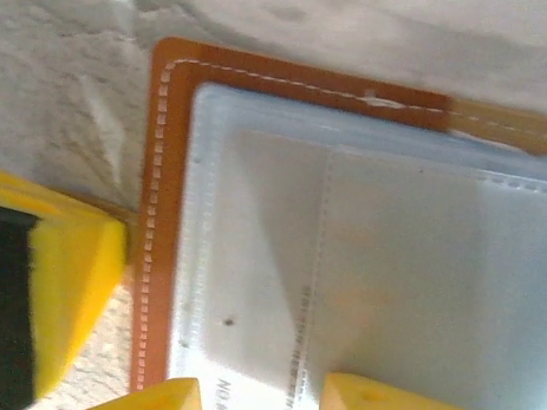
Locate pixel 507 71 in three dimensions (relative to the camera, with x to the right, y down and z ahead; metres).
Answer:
(0.038, -0.021, 0.076)

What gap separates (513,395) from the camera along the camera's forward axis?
82mm

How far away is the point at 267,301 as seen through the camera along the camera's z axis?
95 mm

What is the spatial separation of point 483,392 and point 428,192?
0.039 m

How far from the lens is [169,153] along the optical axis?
0.099 m

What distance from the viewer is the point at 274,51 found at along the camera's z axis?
0.088 metres

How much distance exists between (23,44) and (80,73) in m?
0.018

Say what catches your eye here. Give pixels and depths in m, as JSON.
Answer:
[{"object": "pale plastic card", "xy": [239, 405], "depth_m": 0.106}]

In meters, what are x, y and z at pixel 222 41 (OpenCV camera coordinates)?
(-0.010, -0.032, 0.092)

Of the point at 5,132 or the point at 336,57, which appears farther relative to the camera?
the point at 5,132

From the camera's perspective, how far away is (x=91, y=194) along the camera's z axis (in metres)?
0.116

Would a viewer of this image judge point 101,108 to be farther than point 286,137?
Yes

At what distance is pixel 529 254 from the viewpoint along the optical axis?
0.076m

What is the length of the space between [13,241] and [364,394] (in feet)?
0.212

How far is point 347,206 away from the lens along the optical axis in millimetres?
84

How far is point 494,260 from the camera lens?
7.8 centimetres

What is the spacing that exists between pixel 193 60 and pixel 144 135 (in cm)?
2.2

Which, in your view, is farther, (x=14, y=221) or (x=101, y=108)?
(x=101, y=108)
